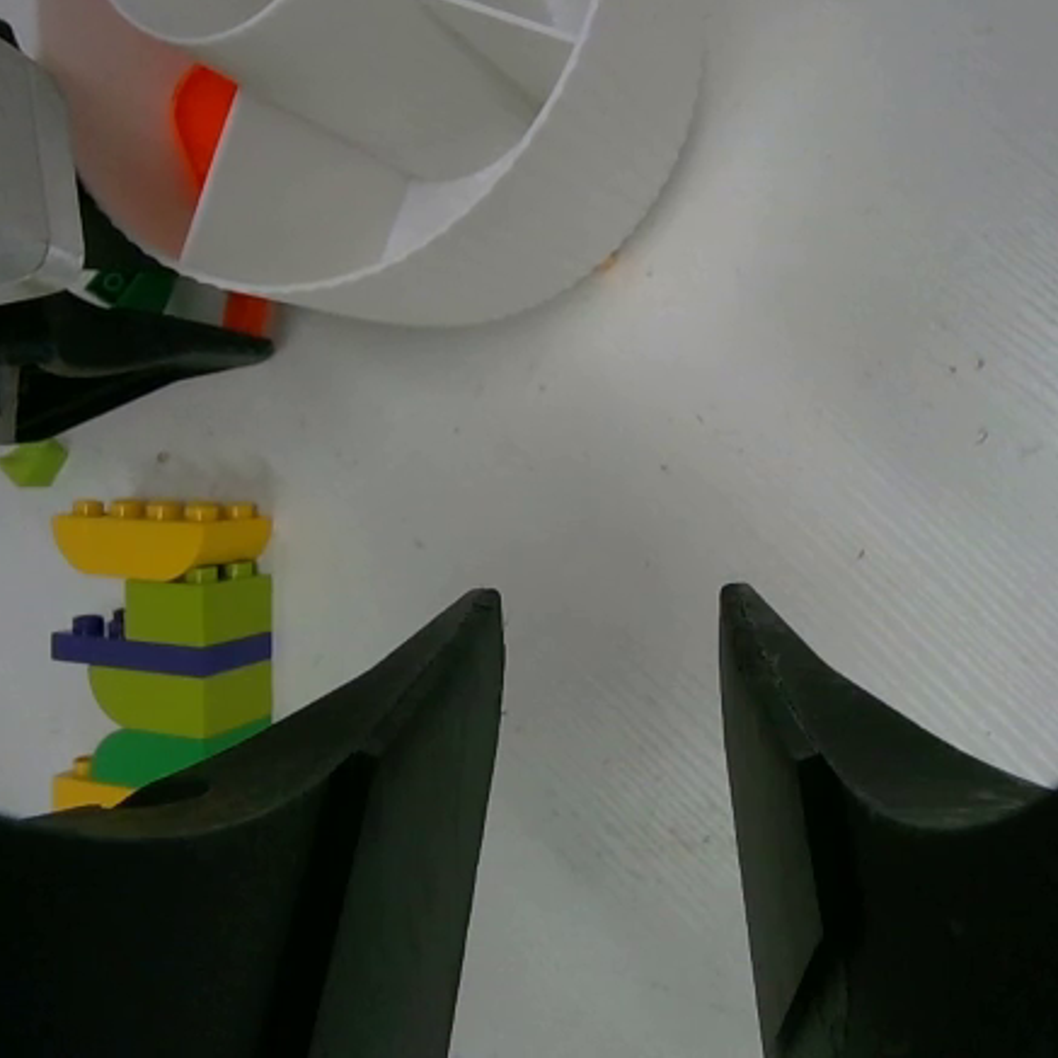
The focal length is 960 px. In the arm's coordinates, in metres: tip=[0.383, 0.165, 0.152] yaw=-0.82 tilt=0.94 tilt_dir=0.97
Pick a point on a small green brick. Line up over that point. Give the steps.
Small green brick: at (194, 611)
Going straight down, the gripper lands at: (759, 567)
Error right in the image ≈ -0.172 m
Error up in the image ≈ -0.012 m
Image right, in the arm's axes = (cos(yaw), sin(yaw)) = (cos(-0.82), sin(-0.82)) = (0.682, -0.731)
Image up, in the arm's axes = (-sin(yaw), cos(yaw)) = (0.731, 0.682)
Move = error right × image right + error up × image up = -0.172 × (0.682, -0.731) + (-0.012) × (0.731, 0.682) = (-0.126, 0.118) m
Goal = tip + move = (0.383, 0.165) + (-0.126, 0.118) = (0.257, 0.283) m
Distance to move = √((-0.126)² + 0.118²) = 0.173 m
Already lined up (within 0.02 m)? 0.173 ≥ 0.02, so no
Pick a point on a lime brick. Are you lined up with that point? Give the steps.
Lime brick: at (141, 700)
Going straight down, the gripper lands at: (759, 567)
Error right in the image ≈ -0.193 m
Error up in the image ≈ -0.041 m
Image right, in the arm's axes = (cos(yaw), sin(yaw)) = (cos(-0.82), sin(-0.82)) = (0.682, -0.731)
Image up, in the arm's axes = (-sin(yaw), cos(yaw)) = (0.731, 0.682)
Move = error right × image right + error up × image up = -0.193 × (0.682, -0.731) + (-0.041) × (0.731, 0.682) = (-0.162, 0.113) m
Goal = tip + move = (0.383, 0.165) + (-0.162, 0.113) = (0.221, 0.278) m
Distance to move = √((-0.162)² + 0.113²) = 0.198 m
Lined up (within 0.02 m)? 0.198 ≥ 0.02, so no
